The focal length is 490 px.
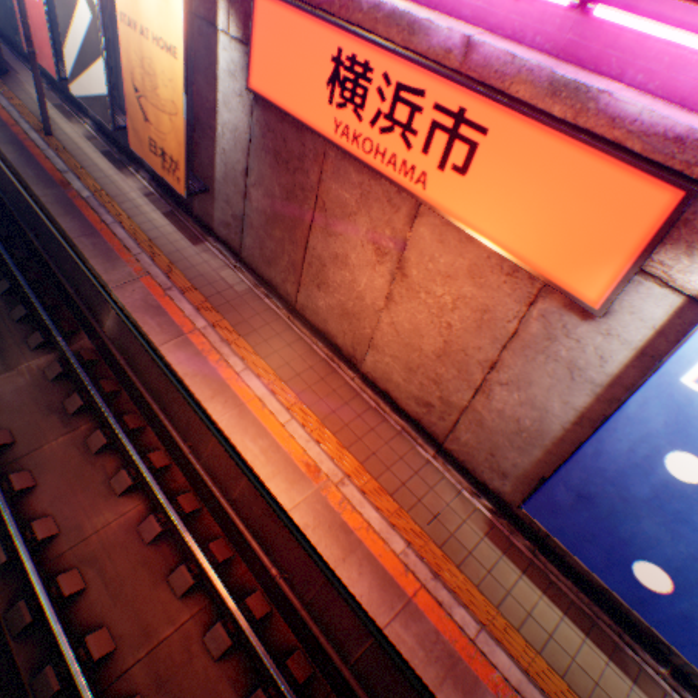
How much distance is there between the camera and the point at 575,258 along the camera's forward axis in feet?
18.6

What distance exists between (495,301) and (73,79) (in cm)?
1283

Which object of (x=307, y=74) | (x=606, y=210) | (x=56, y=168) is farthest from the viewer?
(x=56, y=168)

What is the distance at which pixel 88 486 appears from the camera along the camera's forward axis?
8630 millimetres

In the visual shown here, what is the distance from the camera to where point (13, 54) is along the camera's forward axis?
16520 millimetres

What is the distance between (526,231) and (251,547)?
22.2 feet

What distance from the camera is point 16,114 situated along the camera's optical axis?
13.8 metres

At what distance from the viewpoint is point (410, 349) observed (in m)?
8.47

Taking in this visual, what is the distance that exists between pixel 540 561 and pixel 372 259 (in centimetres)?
538

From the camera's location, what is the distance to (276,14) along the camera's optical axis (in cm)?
700

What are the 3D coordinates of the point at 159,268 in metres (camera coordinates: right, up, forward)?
(-4.33, 1.85, 10.75)

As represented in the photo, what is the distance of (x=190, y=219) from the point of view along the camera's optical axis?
11927 millimetres

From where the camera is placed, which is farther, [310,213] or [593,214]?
[310,213]

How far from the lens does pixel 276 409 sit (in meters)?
9.05

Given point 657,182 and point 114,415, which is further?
point 114,415

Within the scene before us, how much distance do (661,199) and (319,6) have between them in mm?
4953

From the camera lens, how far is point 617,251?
535 centimetres

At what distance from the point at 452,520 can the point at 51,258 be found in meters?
10.8

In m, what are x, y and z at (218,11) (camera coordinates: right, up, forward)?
(-2.33, 6.03, 8.01)

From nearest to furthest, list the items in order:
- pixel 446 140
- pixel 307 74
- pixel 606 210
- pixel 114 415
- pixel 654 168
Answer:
pixel 654 168, pixel 606 210, pixel 446 140, pixel 307 74, pixel 114 415

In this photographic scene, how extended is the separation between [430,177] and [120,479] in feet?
23.8

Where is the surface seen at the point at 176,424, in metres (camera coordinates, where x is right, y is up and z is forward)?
(-3.39, -1.43, 9.58)

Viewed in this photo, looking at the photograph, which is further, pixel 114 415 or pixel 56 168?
pixel 56 168
